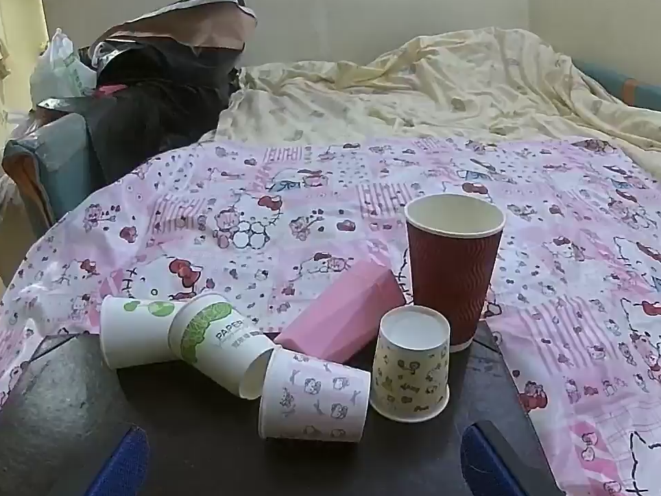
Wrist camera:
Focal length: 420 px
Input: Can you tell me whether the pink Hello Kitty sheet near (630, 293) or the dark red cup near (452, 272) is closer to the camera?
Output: dark red cup
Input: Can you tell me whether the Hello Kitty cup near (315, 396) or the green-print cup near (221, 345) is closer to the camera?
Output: Hello Kitty cup
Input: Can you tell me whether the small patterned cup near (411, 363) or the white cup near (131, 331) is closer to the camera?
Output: small patterned cup
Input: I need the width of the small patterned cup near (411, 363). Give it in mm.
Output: 58
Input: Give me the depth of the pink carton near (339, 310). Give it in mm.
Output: 353
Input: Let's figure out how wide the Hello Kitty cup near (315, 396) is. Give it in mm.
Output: 72
